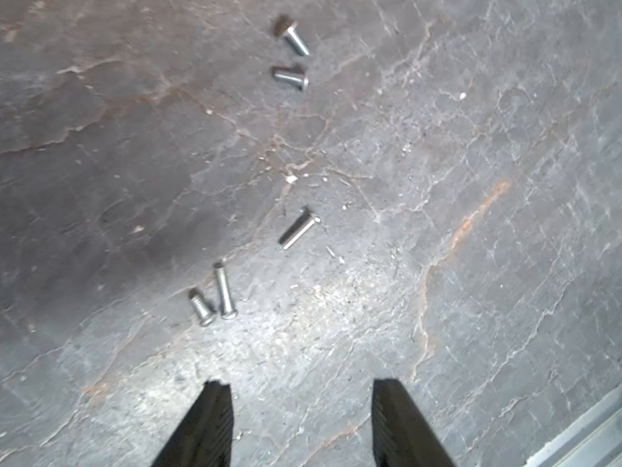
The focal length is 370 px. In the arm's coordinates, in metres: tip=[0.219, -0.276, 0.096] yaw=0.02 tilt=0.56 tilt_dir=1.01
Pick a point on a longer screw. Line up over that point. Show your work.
Longer screw: pixel (220, 268)
Spot straight below the gripper: (239, 309)
Offset right in the picture ≈ -0.009 m
Offset up in the picture ≈ 0.018 m
Picture right, in the arm's axes = (cos(yaw), sin(yaw)) = (cos(0.02), sin(0.02)) = (1.000, 0.020)
Picture up, in the arm's axes = (-sin(yaw), cos(yaw)) = (-0.020, 1.000)
Move = offset right · picture right + offset up · picture up = -0.009 · (1.000, 0.020) + 0.018 · (-0.020, 1.000) = (-0.009, 0.018) m
Target = tip + move = (0.219, -0.276) + (-0.009, 0.018) = (0.210, -0.258) m
Distance to move = √((-0.009)² + 0.018²) = 0.02012 m
Lined up before moving (within 0.02 m)? 0.02012 ≥ 0.02, so no
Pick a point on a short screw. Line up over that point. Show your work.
Short screw: pixel (286, 31)
Spot straight below the gripper: (239, 309)
Offset right in the picture ≈ 0.021 m
Offset up in the picture ≈ 0.121 m
Picture right, in the arm's axes = (cos(yaw), sin(yaw)) = (cos(0.02), sin(0.02)) = (1.000, 0.020)
Picture up, in the arm's axes = (-sin(yaw), cos(yaw)) = (-0.020, 1.000)
Move = offset right · picture right + offset up · picture up = 0.021 · (1.000, 0.020) + 0.121 · (-0.020, 1.000) = (0.019, 0.121) m
Target = tip + move = (0.219, -0.276) + (0.019, 0.121) = (0.238, -0.155) m
Distance to move = √(0.019² + 0.121²) = 0.122 m
Lined up before moving (within 0.02 m)? 0.122 ≥ 0.02, so no
